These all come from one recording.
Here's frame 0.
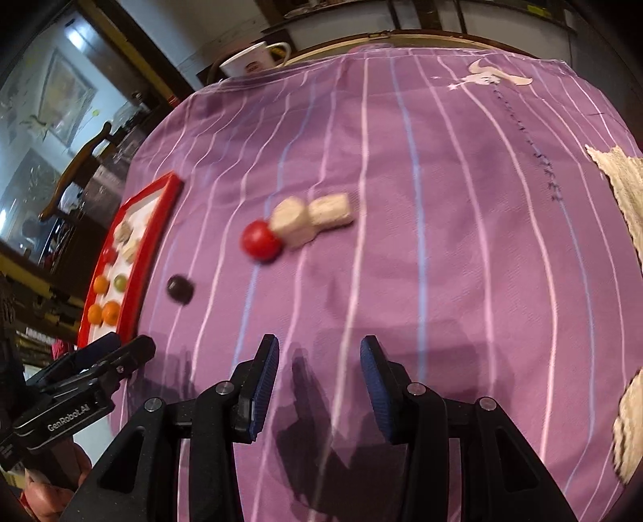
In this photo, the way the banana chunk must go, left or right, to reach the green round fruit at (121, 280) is left.
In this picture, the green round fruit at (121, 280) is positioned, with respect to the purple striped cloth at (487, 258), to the left.
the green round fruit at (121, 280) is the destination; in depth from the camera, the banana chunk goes farther
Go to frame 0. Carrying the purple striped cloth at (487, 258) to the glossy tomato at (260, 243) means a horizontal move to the left in the frame.
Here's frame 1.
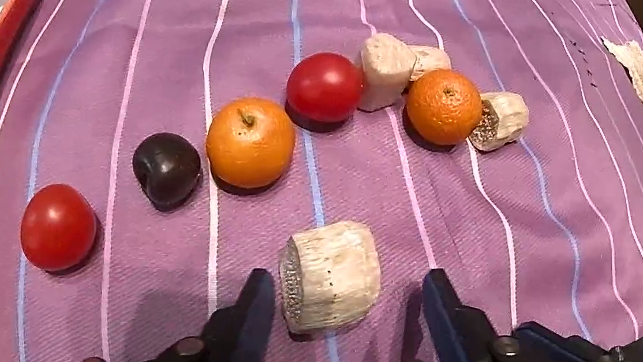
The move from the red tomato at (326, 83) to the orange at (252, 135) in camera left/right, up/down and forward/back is 2.4 centimetres left, 2.5 centimetres down and 2.2 centimetres back.
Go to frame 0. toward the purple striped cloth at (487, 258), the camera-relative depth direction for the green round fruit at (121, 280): closer
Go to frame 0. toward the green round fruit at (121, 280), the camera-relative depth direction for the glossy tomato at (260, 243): farther
